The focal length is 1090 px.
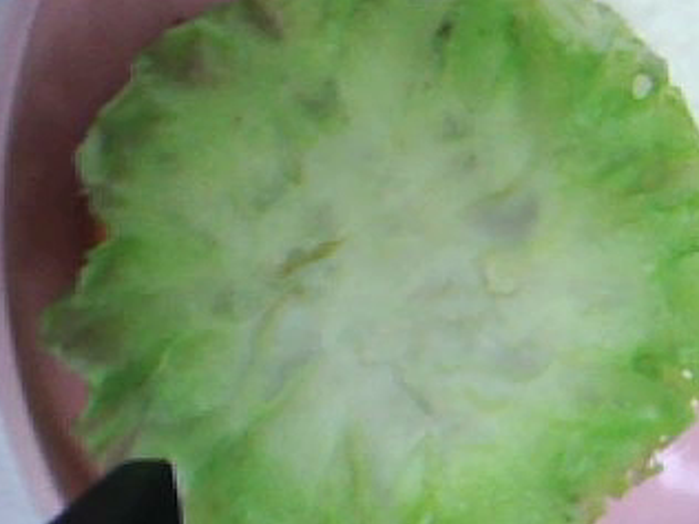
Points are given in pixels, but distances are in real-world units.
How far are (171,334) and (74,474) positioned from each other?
0.084 ft

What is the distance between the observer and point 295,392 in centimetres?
17.8

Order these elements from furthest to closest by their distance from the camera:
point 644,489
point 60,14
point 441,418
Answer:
point 644,489, point 441,418, point 60,14

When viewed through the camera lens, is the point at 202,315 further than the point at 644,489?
No

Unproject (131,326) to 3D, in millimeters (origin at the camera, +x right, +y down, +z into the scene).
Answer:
(-33, 10, 171)

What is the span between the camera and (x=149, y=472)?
0.115 metres

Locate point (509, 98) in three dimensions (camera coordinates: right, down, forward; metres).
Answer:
(0.026, -0.027, 0.177)

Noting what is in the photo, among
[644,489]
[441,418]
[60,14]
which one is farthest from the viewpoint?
[644,489]

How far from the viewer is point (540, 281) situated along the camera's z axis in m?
0.189

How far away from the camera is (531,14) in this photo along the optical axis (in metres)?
0.175

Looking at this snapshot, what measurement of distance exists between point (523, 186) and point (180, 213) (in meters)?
0.057

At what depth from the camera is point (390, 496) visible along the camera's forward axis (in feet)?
0.613

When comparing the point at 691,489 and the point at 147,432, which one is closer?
the point at 147,432

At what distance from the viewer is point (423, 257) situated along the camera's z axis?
0.181m

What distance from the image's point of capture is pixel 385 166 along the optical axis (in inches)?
6.90

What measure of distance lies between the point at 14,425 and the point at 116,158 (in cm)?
4.1

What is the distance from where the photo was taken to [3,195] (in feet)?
0.520

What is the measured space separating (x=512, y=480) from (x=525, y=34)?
0.258 ft

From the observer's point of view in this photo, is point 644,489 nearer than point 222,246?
No

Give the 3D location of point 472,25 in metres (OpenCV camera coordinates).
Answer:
(0.020, -0.038, 0.174)

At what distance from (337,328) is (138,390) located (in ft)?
0.105

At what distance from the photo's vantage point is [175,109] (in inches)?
6.50

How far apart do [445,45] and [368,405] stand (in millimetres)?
61
